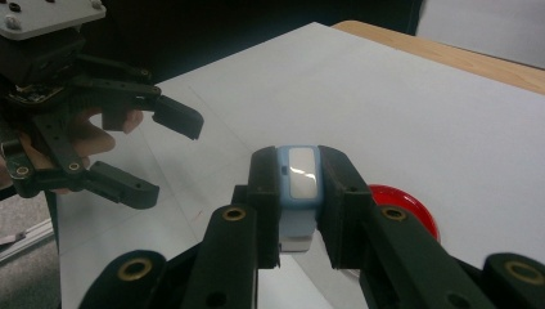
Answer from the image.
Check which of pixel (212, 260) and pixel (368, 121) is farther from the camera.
Pixel (368, 121) is further away.
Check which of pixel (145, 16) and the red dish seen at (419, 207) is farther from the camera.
Pixel (145, 16) is further away.
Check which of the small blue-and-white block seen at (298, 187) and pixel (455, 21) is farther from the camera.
Pixel (455, 21) is further away.
